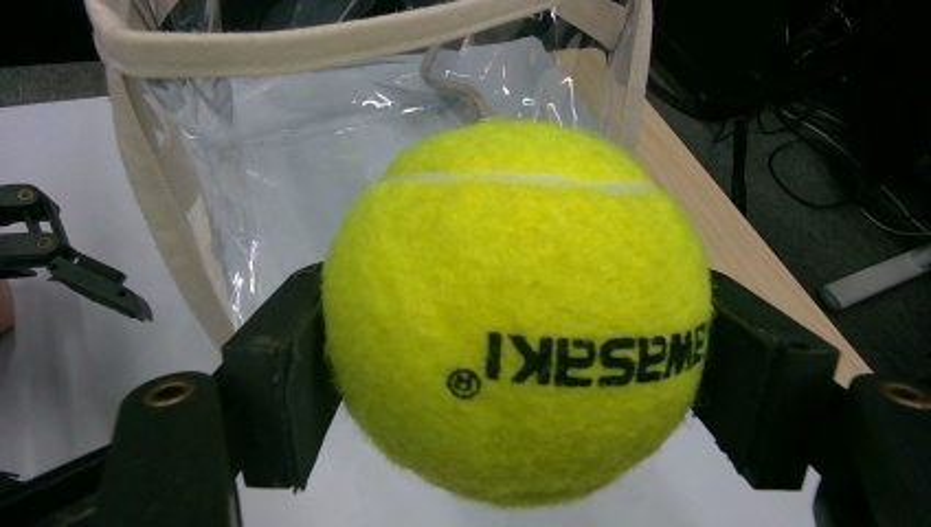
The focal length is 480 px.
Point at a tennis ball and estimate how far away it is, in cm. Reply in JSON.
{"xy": [519, 279], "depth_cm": 6.0}
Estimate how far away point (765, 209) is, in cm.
134.4
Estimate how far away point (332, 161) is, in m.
0.371
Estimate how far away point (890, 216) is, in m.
1.411
